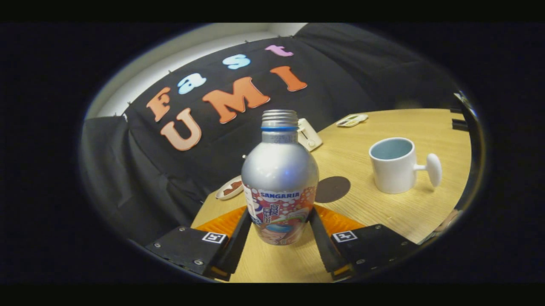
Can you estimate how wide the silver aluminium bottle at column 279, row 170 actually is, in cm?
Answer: My estimate is 6.0 centimetres.
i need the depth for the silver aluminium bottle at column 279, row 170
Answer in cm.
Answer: Depth: 9.3 centimetres.
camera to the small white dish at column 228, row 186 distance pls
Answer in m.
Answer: 0.655 metres, roughly.
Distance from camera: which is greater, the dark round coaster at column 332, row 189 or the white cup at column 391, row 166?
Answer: The dark round coaster, I'd say.
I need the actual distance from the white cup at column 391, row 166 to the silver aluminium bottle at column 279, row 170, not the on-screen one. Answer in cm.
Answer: About 14.7 centimetres, straight-line.
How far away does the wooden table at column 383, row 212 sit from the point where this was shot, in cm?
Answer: Around 13.9 centimetres.
